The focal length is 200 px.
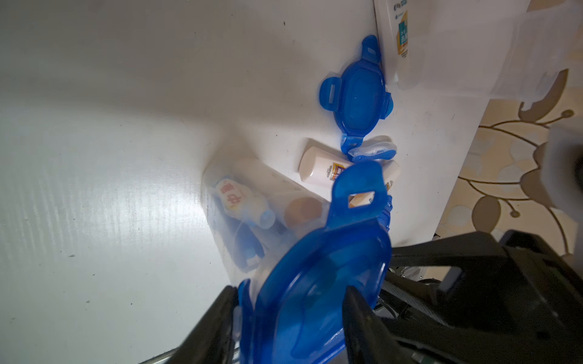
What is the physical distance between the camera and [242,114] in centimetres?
18.5

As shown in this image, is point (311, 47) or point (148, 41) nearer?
point (148, 41)

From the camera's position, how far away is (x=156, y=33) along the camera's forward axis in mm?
137

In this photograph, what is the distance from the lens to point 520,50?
0.19 m

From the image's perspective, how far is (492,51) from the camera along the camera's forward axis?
0.21 m

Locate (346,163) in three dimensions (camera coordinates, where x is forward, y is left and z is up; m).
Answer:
(0.255, -0.070, 0.021)

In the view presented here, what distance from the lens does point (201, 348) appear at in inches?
2.43

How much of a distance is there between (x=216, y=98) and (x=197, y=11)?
0.179ft

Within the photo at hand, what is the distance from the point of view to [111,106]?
13.7 cm

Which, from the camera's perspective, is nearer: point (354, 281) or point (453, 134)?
point (354, 281)

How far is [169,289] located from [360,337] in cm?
20.3

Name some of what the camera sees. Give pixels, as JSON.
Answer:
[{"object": "toothpaste tube", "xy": [240, 199]}, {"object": "blue four-tab lid", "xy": [315, 284]}]

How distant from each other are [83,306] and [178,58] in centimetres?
20.1

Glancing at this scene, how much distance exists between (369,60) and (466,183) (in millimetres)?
557

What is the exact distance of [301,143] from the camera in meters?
0.23

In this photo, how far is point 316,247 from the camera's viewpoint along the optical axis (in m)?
0.08

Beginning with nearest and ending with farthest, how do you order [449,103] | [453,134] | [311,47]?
[311,47], [449,103], [453,134]

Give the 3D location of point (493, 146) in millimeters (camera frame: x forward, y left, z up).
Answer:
(537, -539, 87)
